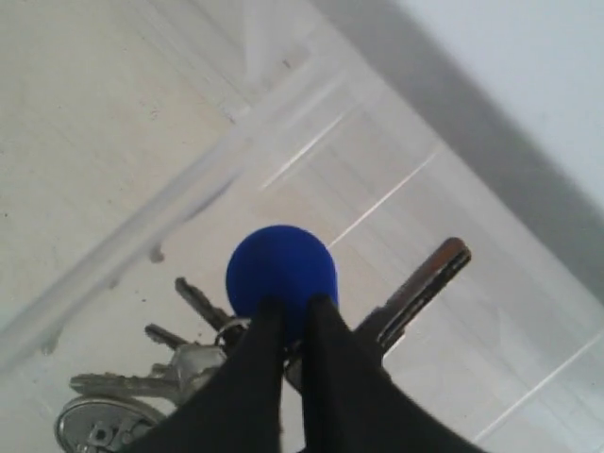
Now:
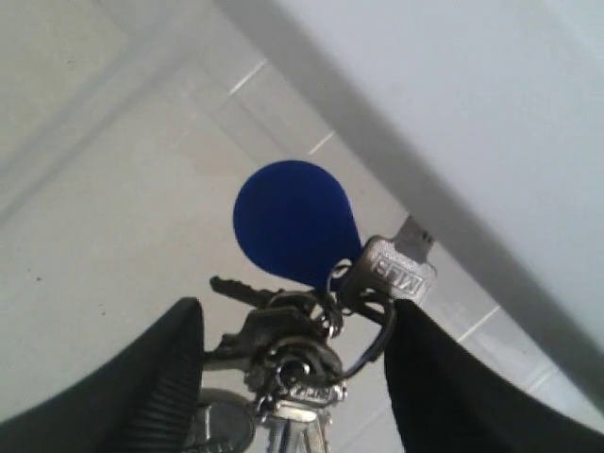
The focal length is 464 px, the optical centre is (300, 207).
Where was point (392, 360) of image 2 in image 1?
on the gripper
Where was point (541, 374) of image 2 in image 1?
out of view
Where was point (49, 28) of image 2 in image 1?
[136, 85]
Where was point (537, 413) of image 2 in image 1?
on the gripper
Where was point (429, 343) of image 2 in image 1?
on the gripper
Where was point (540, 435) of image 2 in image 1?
on the gripper
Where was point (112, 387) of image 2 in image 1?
on the gripper
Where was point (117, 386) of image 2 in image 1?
on the gripper
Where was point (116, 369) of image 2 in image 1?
on the gripper
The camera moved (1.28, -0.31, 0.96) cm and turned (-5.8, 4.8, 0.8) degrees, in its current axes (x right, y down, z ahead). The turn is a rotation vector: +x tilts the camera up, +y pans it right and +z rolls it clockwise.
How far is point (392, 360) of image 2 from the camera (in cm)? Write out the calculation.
Match in image 1: it moves with the camera, so can't triangulate
Estimated depth ≈ 11.0 cm
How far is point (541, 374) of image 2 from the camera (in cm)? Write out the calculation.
Match in image 1: out of view, so can't triangulate
Estimated depth ≈ 30.3 cm
